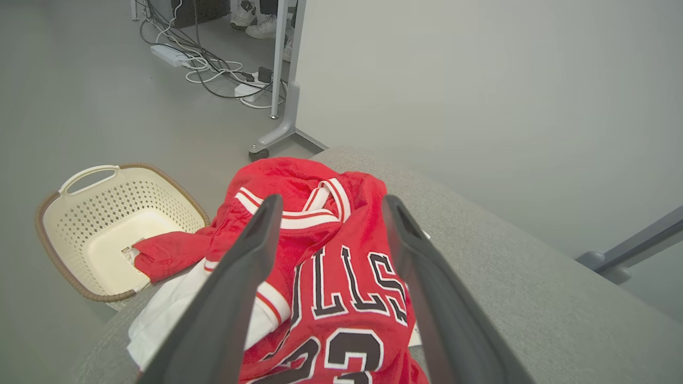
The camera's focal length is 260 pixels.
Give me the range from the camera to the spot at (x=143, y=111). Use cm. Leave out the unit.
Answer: 118
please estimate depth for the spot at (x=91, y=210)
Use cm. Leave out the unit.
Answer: 59
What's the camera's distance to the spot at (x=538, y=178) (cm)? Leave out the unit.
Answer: 62
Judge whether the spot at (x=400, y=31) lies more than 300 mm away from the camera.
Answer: Yes
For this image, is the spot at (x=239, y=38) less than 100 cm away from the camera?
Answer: No
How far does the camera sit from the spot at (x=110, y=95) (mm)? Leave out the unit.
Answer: 1224
